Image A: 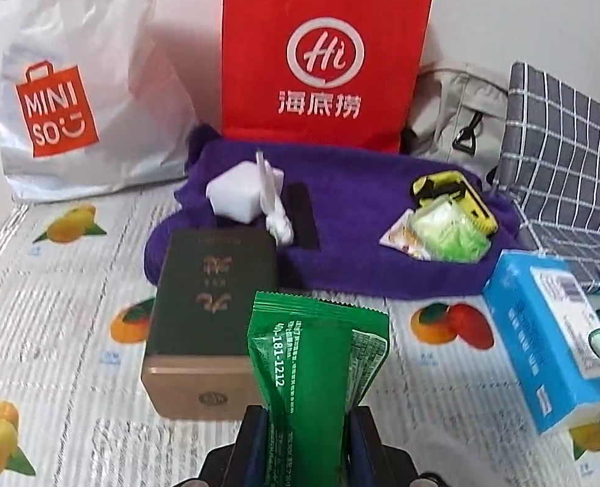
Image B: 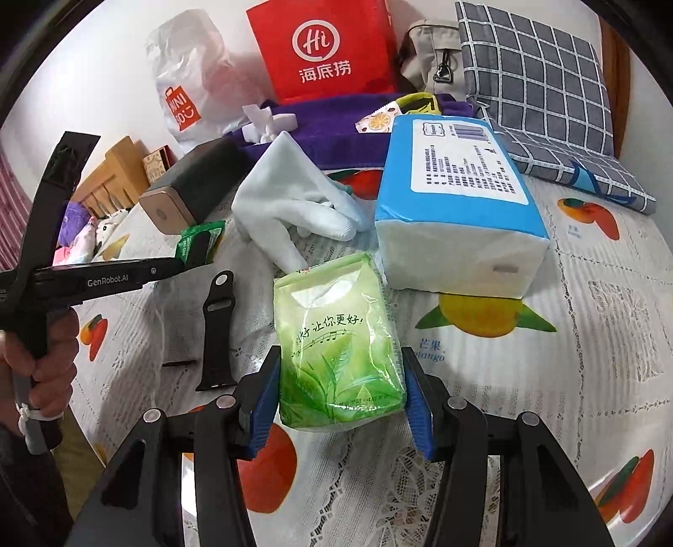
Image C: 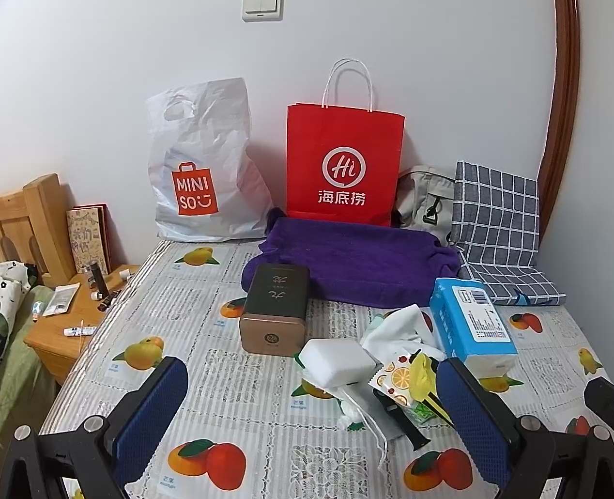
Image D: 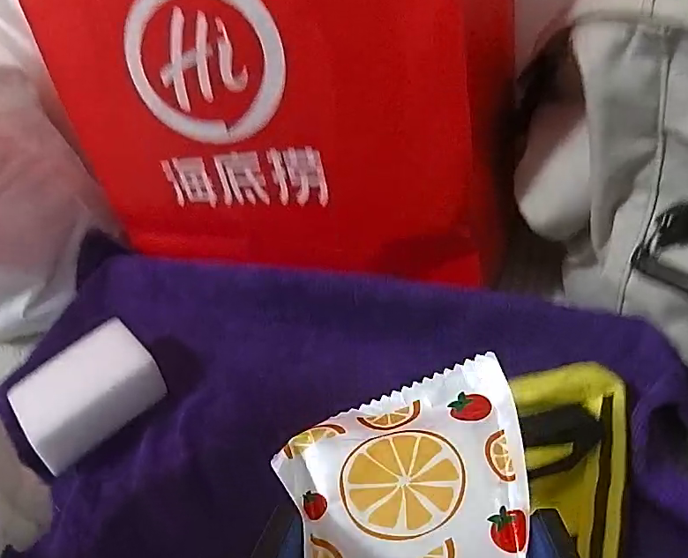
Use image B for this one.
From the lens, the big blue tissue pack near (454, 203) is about 111 mm away.
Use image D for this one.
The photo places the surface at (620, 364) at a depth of 205 mm.
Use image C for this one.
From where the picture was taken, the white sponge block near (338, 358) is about 302 mm away.
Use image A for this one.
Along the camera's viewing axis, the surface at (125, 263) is 325 mm out.
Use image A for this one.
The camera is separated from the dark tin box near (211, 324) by 208 mm.
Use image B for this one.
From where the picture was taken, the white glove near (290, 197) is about 193 mm away.
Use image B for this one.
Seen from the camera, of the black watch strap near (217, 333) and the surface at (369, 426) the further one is the black watch strap near (217, 333).
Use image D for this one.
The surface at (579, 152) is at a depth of 224 mm.
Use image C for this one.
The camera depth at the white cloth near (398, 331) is 356 mm.
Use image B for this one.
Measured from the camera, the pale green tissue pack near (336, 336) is 102 mm away.
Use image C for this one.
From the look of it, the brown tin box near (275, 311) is 352 mm from the camera.
